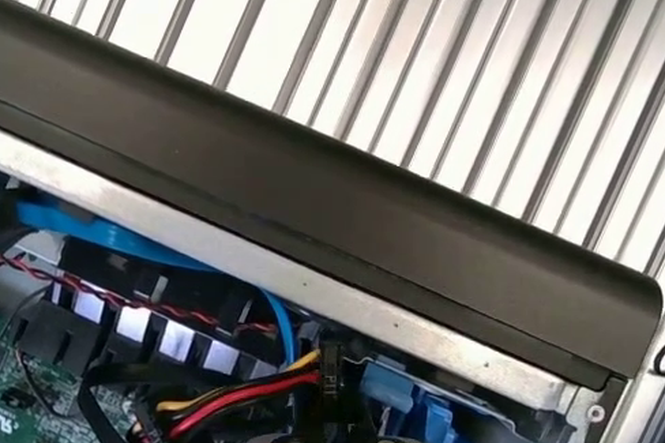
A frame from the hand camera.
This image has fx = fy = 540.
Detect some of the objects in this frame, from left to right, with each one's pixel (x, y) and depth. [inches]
blue flat cable: [49, 216]; 6.8 in
blue plastic clip: [378, 382]; 6.5 in

